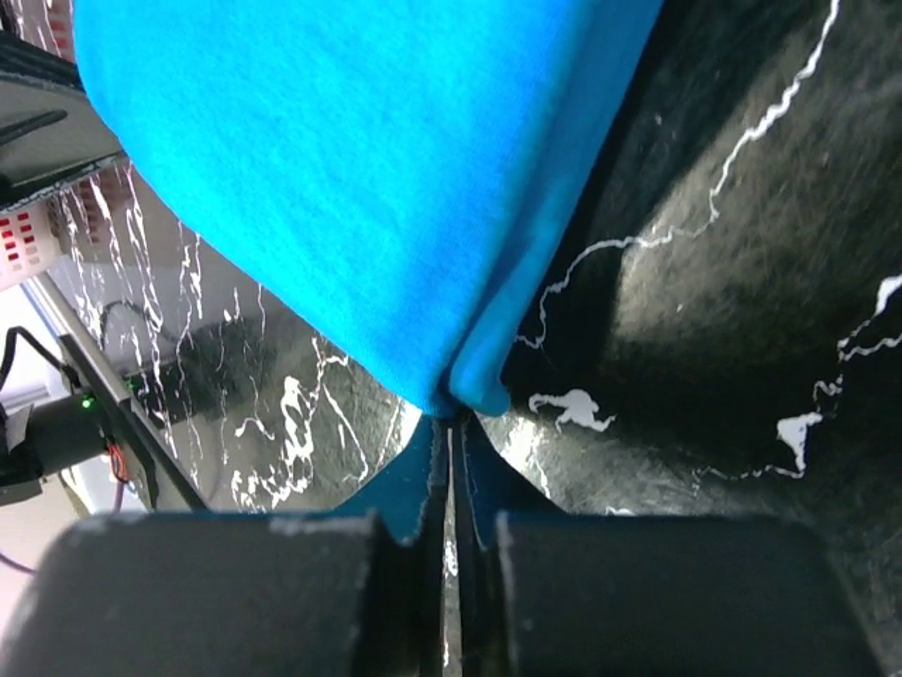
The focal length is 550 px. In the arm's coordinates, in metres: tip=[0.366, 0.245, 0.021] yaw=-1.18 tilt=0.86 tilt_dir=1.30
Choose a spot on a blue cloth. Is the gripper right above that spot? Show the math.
Blue cloth: at (384, 155)
Where the gripper would land: (480, 400)
Error right in the image ≈ 0.002 m
Error up in the image ≈ 0.067 m
Image right, in the arm's axes = (cos(yaw), sin(yaw)) = (cos(-1.18), sin(-1.18)) = (0.381, -0.925)
Image up, in the arm's axes = (-sin(yaw), cos(yaw)) = (0.925, 0.381)
Move = error right * image right + error up * image up = 0.002 * (0.381, -0.925) + 0.067 * (0.925, 0.381) = (0.063, 0.024) m
Target = tip + move = (0.366, 0.245) + (0.063, 0.024) = (0.429, 0.269) m
Length of the move = sqrt(0.063^2 + 0.024^2) = 0.067 m
Lined up (within 0.02 m)? 0.067 >= 0.02, so no
